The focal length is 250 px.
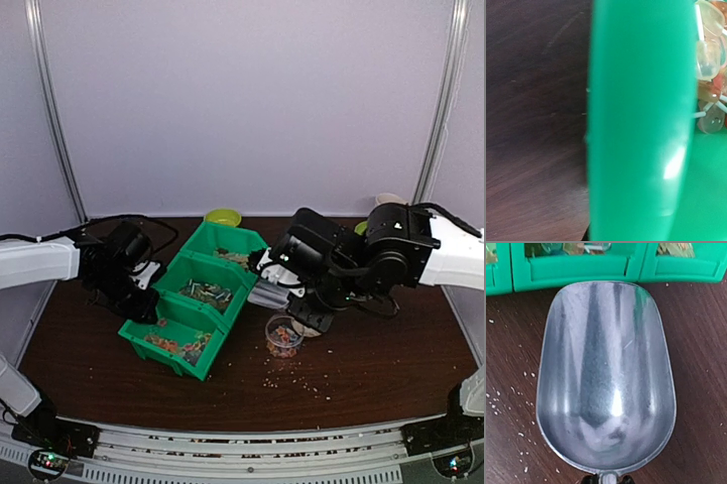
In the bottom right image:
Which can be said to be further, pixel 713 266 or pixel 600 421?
pixel 713 266

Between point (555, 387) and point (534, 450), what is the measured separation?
232 mm

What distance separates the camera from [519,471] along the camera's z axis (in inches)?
11.20

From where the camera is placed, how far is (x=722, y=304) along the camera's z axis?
1.415 feet

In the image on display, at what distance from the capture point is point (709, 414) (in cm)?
40.8

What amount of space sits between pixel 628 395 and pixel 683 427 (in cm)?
32.3

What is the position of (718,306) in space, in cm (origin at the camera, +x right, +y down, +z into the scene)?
(20.9, -10.5, 42.7)

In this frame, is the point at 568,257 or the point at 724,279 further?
the point at 724,279

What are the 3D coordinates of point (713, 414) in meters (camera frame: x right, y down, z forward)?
(0.191, 0.093, 0.413)

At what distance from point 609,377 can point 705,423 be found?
14.33 inches

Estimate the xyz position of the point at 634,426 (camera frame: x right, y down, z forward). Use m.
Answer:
(0.011, 0.024, 0.093)

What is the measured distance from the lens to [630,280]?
0.790 feet

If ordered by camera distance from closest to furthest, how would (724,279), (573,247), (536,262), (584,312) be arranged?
1. (584,312)
2. (536,262)
3. (573,247)
4. (724,279)

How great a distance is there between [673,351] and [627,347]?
0.294 metres

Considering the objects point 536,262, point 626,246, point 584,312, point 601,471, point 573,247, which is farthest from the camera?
point 573,247

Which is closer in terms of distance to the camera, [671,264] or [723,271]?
[671,264]

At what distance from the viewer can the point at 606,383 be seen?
0.096 meters

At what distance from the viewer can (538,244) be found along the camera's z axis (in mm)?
242

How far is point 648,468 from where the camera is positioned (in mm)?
356

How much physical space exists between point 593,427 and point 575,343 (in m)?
0.034

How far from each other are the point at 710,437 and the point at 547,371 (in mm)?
395

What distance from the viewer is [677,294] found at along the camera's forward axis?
0.388 meters

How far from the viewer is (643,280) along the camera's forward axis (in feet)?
0.802
